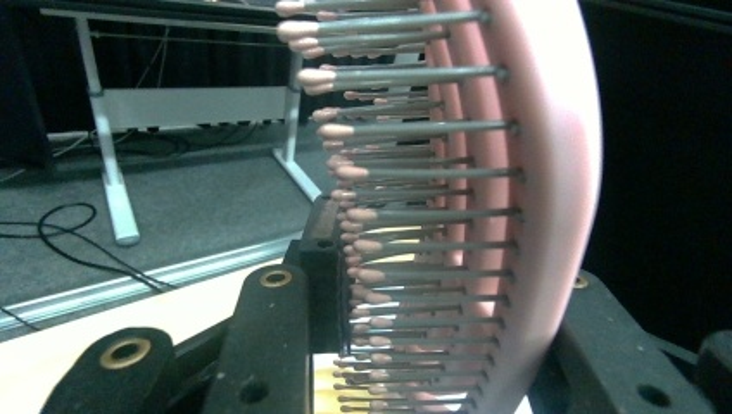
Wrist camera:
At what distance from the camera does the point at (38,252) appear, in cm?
The camera depth at the point at (38,252) is 114.0 centimeters.
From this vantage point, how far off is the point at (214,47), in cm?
From the viewpoint of this photo, the point at (214,47) is 151.4 centimeters away.
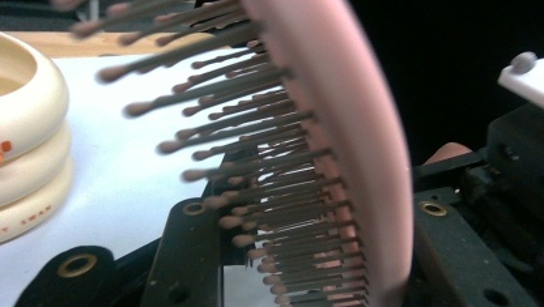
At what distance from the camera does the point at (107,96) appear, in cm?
The camera depth at the point at (107,96) is 30.4 centimeters.
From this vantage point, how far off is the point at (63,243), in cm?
From the viewpoint of this photo, the point at (63,243) is 18.5 centimeters away.
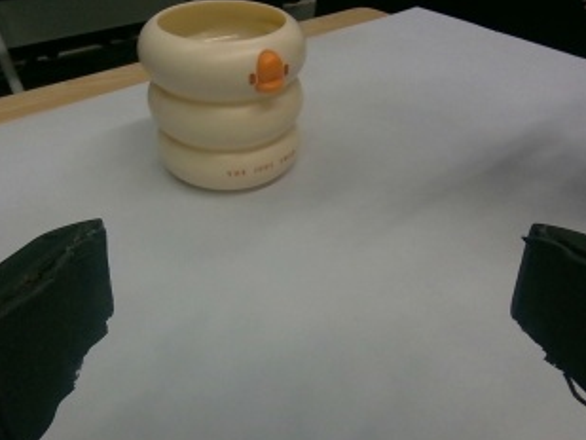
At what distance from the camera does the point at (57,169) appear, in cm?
The camera depth at the point at (57,169) is 28.8 centimeters.
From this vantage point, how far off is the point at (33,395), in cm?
From the viewpoint of this photo, the point at (33,395) is 6.1 centimeters away.
